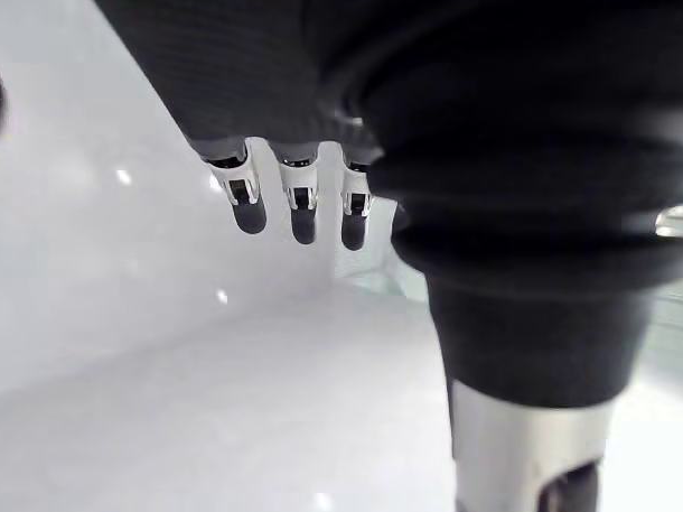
> Can you measure point (654,141) to point (175,37)? Answer in cm. Digits only.
8.4
> please estimate depth for point (560,508)
Answer in cm. Digits only.
6.3
> Relative to the camera, is point (669,56) farther off than point (568,503)?
Nope
> At what distance from the camera does point (654,141) appear? Answer in cm. Digits only.
4.5
